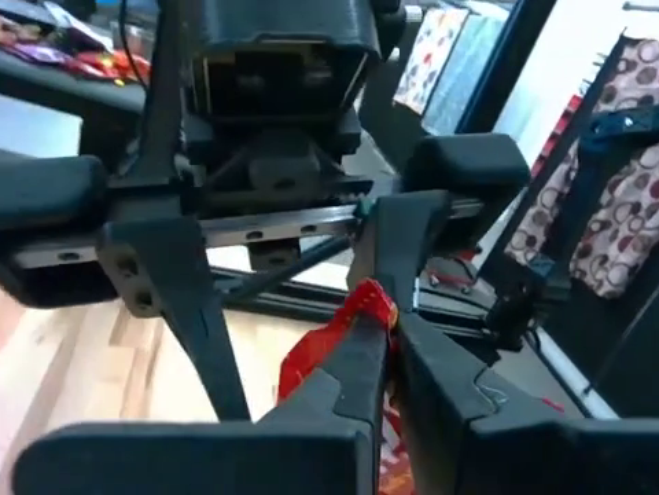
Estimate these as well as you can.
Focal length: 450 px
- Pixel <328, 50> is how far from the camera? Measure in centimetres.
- 11.9 centimetres
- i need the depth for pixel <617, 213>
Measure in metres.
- 2.244 metres
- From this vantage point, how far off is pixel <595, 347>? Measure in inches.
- 89.8 inches
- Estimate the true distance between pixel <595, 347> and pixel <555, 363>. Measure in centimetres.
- 26.6 centimetres
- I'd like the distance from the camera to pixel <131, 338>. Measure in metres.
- 0.509 metres
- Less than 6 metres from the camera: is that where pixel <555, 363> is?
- yes
